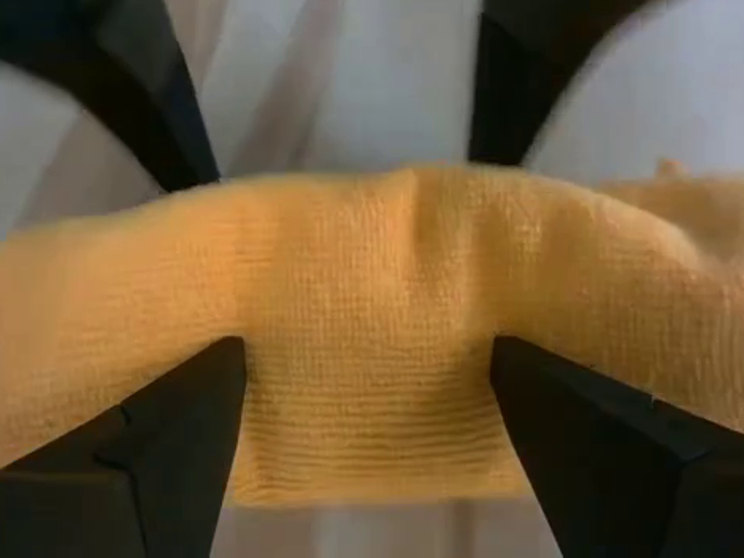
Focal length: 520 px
Prompt: Measure the gap from the fingertips to the towel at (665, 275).
Response: 5.8 centimetres

